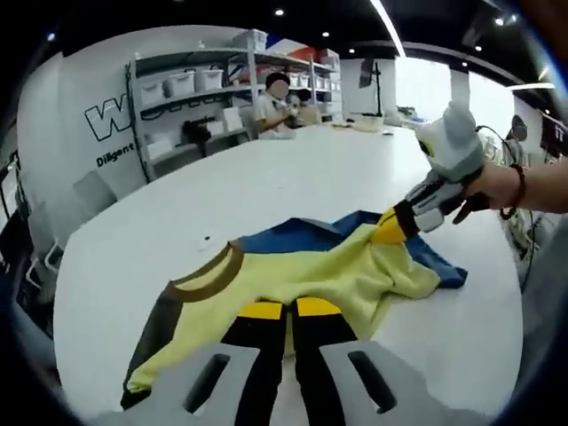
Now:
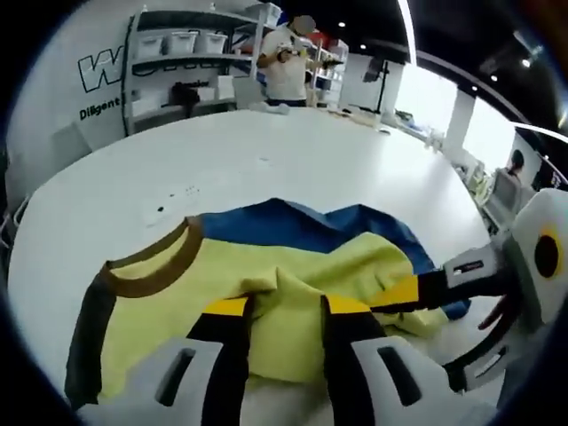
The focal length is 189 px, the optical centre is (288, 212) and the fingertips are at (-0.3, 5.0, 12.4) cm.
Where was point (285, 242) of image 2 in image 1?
[304, 248]
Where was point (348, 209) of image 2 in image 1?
[350, 216]
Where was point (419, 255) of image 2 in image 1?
[415, 242]
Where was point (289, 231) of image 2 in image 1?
[308, 239]
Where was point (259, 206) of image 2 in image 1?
[282, 225]
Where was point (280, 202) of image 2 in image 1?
[297, 220]
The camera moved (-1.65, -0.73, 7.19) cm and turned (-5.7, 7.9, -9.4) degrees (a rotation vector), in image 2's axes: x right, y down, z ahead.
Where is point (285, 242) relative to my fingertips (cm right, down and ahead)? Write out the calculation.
Match in image 1: (304, 248)
Lens distortion: small
Corrected for the turn = (304, 248) rotated by (5.7, -7.9, 9.4) degrees = (273, 229)
Parallax in y = 229 - 242 = -13 px
Pixels from centre = 229 - 212 = 17 px
Depth = (focal length × move down - pixels from centre × move ahead) / parallax = (189 × (-0.73) - 17 × 7.19) / (-13) = (-137.97 - 122.23) / (-13) = -260.2 / (-13) = 20.0 cm
Right of the camera = (x - centre x) × depth / focal length = (285 - 288) × 20.0 / 189 = -0.3 cm
Down from the camera = (y - centre y) × depth / focal length = (242 - 212) × 20.0 / 189 = 3.2 cm
From the fingertips = (right, down, depth) - fingertips = (-0.3, 3.2, 20.0) - (-0.3, 5.0, 12.4) = (0.0, -1.8, 7.6) cm
If I closed now, would that point be between the fingertips? no
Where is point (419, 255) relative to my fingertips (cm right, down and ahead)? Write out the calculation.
Match in image 1: (415, 242)
Lens distortion: large, but it has little effect on this depth
Corrected for the turn = (415, 242) rotated by (5.7, -7.9, 9.4) degrees = (374, 238)
Parallax in x = 374 - 419 = -45 px
Pixels from centre = 374 - 288 = 86 px
Depth = (focal length × move right - pixels from centre × move ahead) / parallax = (189 × (-1.65) - 86 × 7.19) / (-45) = (-311.85 - 618.34) / (-45) = -930.19 / (-45) = 20.7 cm
Right of the camera ≈ 17.8 cm
Down from the camera ≈ 5.7 cm
From the fingertips = (right, down, depth) - fingertips = (17.8, 5.7, 20.7) - (-0.3, 5.0, 12.4) = (18.1, 0.7, 8.3) cm
If I closed now, would that point be between the fingertips? no
